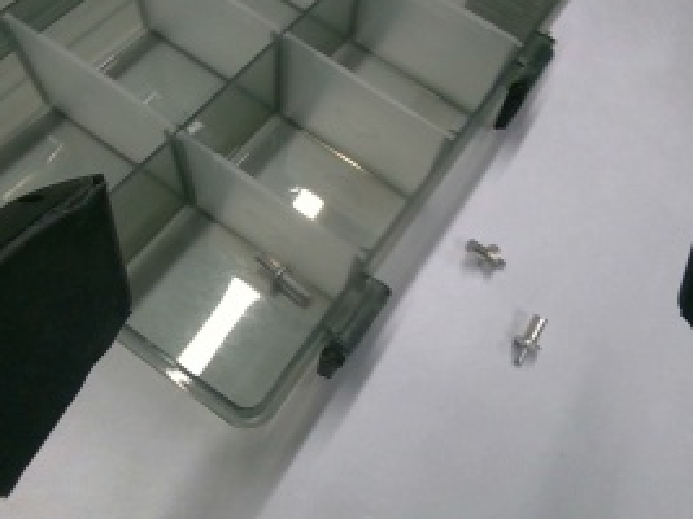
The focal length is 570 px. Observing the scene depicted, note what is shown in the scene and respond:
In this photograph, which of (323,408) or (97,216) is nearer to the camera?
(97,216)

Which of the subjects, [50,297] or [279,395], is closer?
[50,297]

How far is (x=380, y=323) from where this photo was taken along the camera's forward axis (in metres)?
0.185

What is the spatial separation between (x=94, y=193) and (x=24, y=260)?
0.016 meters

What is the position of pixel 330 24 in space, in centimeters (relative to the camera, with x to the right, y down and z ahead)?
(-0.5, -8.5, 20.2)

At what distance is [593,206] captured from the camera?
21.4cm

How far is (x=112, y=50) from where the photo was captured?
0.696 feet

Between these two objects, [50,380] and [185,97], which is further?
[185,97]

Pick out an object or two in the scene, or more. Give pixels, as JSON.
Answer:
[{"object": "box", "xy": [208, 102]}]

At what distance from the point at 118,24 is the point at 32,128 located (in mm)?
53

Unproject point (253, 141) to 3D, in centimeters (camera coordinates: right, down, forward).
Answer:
(-3.3, -4.3, 20.4)

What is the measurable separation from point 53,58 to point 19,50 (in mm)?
16

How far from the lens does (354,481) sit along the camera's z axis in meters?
0.165

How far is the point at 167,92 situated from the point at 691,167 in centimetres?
21.4

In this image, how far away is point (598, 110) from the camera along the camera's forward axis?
0.770 feet

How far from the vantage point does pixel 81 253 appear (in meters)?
0.076

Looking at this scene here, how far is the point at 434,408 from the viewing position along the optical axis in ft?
0.577

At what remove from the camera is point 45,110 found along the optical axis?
19.9cm
